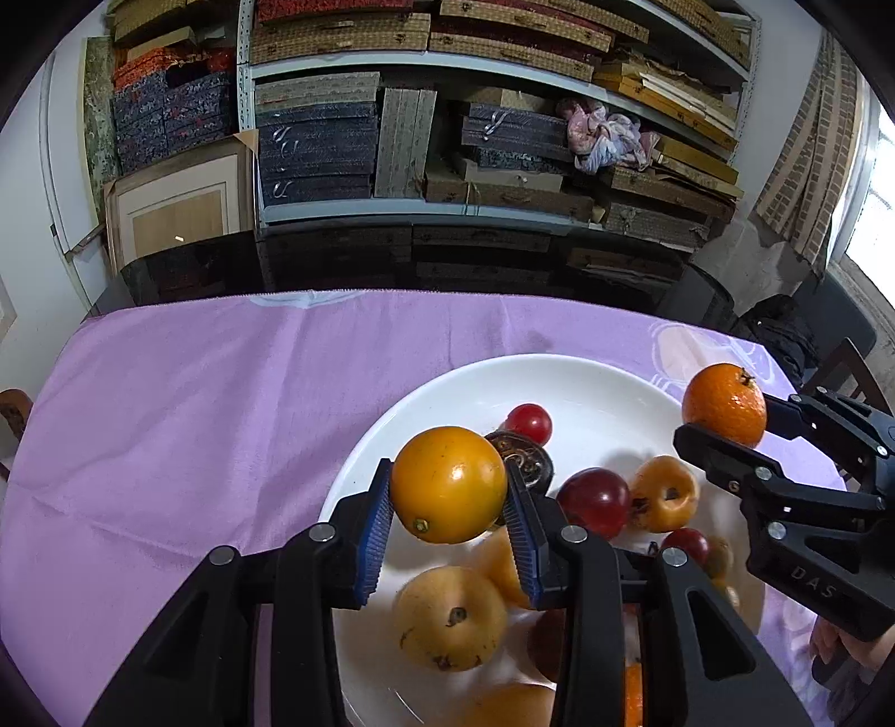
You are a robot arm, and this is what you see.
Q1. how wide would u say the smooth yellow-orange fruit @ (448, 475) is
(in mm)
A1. around 36 mm

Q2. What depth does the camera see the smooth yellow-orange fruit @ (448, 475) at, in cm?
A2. around 10 cm

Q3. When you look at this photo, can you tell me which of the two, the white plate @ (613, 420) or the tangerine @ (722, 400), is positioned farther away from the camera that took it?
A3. the white plate

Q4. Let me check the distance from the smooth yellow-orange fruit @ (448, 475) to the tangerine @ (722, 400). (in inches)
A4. around 5 in

